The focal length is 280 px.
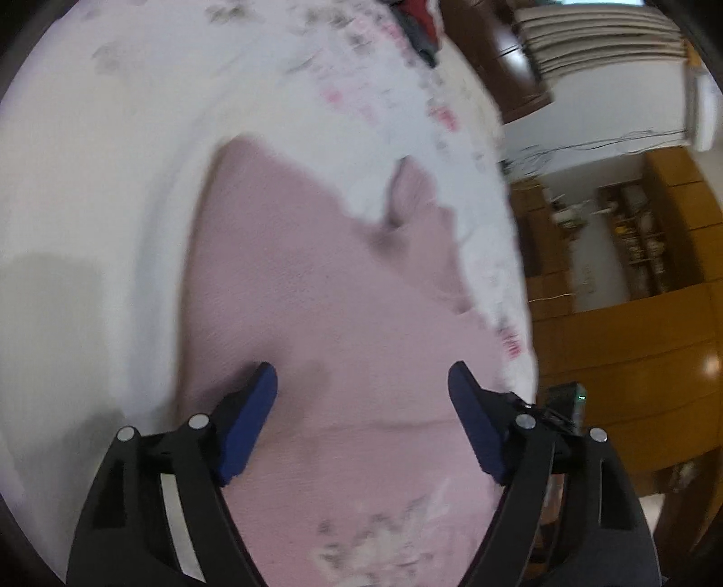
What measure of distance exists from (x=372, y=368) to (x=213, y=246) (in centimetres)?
13.3

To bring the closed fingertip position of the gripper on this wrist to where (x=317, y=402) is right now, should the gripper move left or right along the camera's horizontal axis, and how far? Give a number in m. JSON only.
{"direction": "left", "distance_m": 0.026}

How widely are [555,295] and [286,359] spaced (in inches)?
78.49

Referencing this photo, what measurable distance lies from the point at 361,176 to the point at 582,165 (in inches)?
101.55

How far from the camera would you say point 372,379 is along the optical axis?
19.2 centimetres

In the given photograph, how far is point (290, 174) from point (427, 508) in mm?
318

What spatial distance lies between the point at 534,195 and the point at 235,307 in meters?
2.463

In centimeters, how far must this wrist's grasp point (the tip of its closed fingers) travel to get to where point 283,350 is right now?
4.2

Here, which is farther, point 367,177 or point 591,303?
point 591,303

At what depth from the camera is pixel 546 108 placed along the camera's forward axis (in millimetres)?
1262

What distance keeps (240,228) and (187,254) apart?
34 mm

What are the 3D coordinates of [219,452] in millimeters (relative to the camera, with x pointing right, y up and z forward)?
(-41, -44, 62)

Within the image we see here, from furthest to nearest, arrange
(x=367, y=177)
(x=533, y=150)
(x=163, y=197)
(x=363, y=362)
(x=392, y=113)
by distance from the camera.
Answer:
(x=533, y=150) > (x=392, y=113) > (x=367, y=177) > (x=363, y=362) > (x=163, y=197)

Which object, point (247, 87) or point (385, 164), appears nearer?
point (247, 87)

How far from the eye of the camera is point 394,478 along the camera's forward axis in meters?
0.189

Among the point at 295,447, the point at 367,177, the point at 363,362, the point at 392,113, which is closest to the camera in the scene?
the point at 295,447

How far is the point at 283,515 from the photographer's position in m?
0.108

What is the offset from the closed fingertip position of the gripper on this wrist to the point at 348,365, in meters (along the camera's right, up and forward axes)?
(-0.010, -0.009, 0.046)

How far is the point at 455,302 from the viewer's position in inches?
14.65

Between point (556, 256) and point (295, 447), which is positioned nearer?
point (295, 447)

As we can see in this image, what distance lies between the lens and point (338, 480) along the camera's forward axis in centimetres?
14.6

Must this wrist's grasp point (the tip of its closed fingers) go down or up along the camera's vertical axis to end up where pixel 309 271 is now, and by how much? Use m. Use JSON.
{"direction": "up", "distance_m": 0.050}

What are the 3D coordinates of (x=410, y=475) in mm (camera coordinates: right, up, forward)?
(42, -157, 205)

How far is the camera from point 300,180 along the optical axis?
17.3cm

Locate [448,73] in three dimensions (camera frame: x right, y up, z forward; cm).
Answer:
(34.1, 89.3, 80.2)

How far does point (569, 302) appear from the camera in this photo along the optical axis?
1509 millimetres

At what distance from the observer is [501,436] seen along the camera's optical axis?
68 mm
